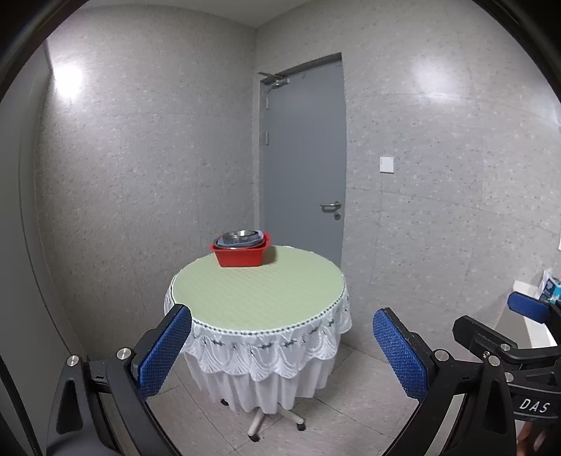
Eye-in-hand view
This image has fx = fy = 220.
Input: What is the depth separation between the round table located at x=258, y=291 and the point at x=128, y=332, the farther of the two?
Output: 65.9 cm
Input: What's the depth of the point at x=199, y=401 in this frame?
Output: 111.3 cm
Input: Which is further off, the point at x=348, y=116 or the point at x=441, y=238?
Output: the point at x=348, y=116
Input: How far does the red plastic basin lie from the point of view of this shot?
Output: 84.7 cm
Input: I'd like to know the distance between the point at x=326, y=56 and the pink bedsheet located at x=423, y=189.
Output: I'd need a view that shows the pink bedsheet, and this one doesn't.
